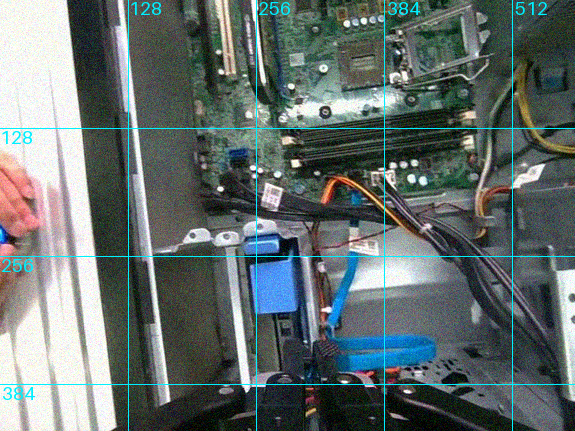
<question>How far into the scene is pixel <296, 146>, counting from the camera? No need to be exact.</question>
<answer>0.32 m.</answer>
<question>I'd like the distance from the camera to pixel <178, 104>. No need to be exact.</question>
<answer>0.28 m.</answer>
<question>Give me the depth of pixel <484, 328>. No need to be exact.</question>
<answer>0.32 m.</answer>
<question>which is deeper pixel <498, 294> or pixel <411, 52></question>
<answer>Pixel <411, 52>.</answer>
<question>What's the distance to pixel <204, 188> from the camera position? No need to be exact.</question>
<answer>0.32 m.</answer>
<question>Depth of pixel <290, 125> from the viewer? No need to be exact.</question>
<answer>0.32 m.</answer>
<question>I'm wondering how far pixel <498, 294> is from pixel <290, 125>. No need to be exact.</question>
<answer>0.21 m.</answer>
